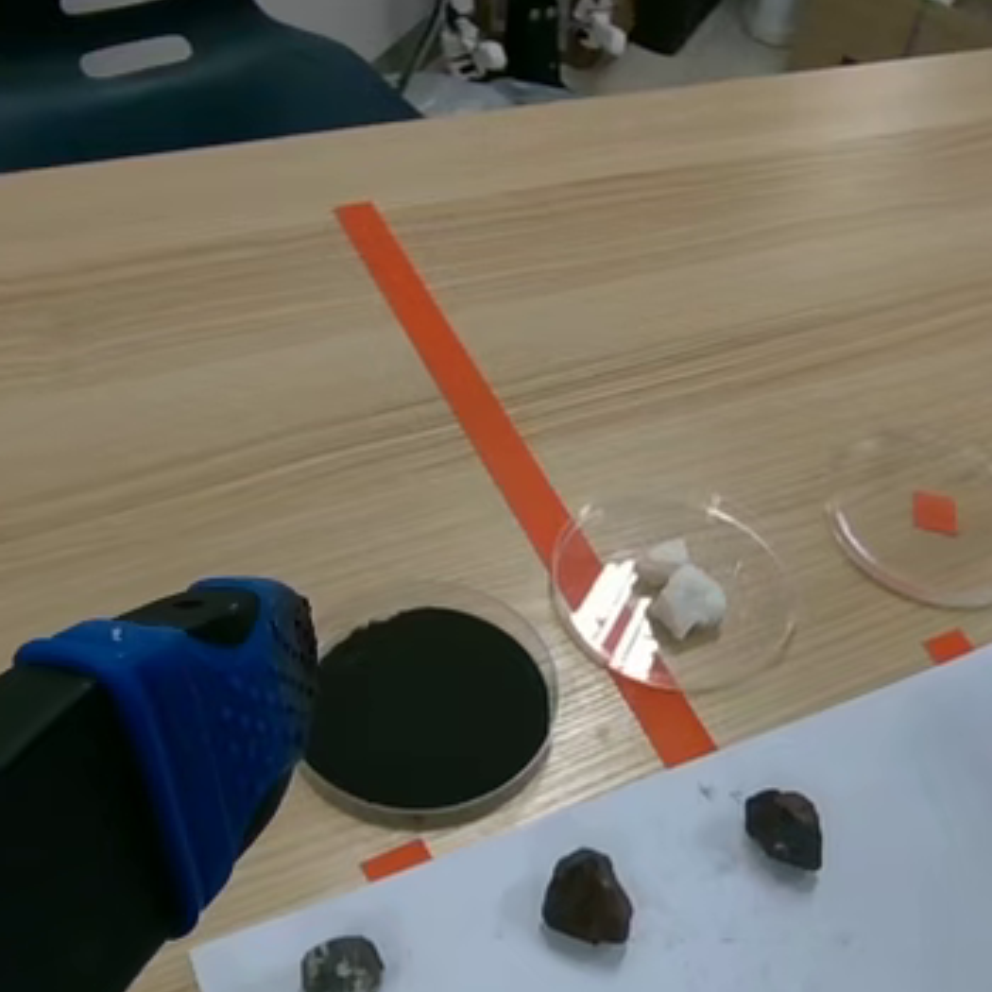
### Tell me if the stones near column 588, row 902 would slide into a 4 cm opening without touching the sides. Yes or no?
yes

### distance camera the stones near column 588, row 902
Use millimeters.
I'd estimate 320 mm.

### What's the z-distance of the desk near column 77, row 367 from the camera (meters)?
0.435 m.

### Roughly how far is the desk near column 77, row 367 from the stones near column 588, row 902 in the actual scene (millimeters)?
About 300 mm, straight-line.

